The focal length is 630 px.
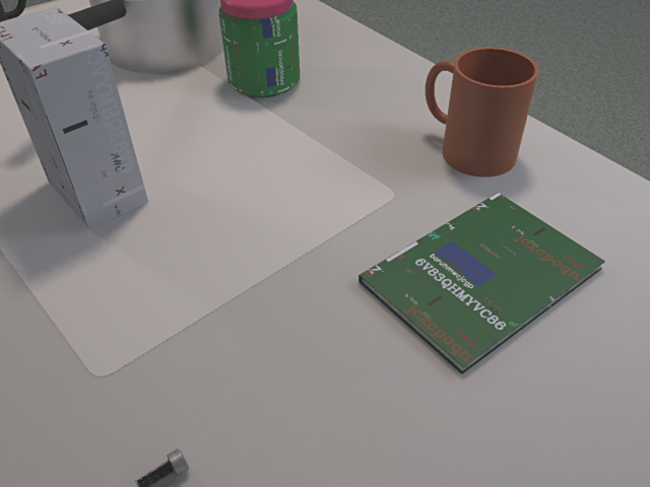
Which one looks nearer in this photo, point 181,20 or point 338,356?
point 338,356

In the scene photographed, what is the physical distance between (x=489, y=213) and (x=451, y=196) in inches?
1.88

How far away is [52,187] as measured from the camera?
24.86 inches

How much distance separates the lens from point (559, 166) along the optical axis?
25.39 inches

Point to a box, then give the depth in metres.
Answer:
(72, 114), 0.511 metres

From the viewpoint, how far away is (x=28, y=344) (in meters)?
0.490

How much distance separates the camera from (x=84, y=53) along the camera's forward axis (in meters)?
0.491

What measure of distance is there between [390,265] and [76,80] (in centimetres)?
29.6

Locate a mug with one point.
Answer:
(484, 109)

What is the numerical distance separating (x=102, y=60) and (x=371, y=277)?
28.1 centimetres

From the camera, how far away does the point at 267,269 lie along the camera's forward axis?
544 mm

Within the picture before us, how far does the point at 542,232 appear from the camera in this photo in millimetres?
560

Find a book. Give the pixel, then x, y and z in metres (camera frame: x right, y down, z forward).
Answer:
[479, 279], at (0.129, 0.030, 0.520)

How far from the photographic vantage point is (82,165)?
1.780ft

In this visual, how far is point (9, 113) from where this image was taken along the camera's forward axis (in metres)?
0.733

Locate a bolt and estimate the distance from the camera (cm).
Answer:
(171, 465), 40.4 cm

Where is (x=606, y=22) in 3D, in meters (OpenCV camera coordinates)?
(1.064, -0.834, 2.361)

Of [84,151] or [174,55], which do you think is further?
[174,55]

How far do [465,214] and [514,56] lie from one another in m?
0.170

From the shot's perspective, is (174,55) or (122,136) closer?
(122,136)

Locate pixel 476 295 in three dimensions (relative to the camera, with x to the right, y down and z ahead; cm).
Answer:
(12.3, 4.2, 50.7)
